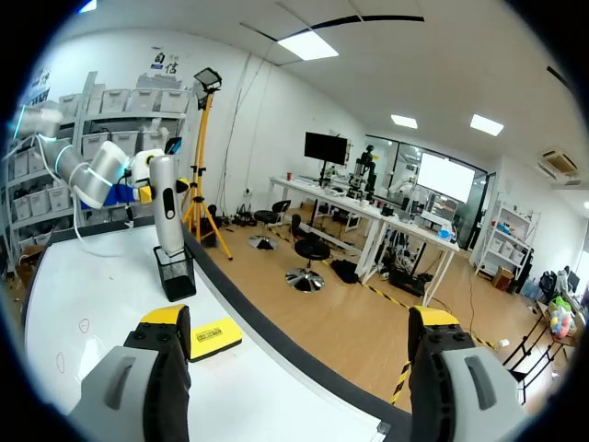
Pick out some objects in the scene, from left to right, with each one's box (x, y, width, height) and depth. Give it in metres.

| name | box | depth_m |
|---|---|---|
| black mesh pen holder | [154, 246, 42, 56] | 0.322 |
| gray storage bin | [160, 89, 29, 24] | 1.241 |
| yellow whiteboard eraser | [190, 318, 52, 44] | 0.268 |
| black stool | [248, 200, 43, 50] | 2.315 |
| white desk | [267, 177, 114, 99] | 1.718 |
| black stool | [285, 215, 45, 78] | 1.667 |
| black monitor | [305, 132, 42, 33] | 2.346 |
| white desk | [363, 215, 96, 91] | 1.255 |

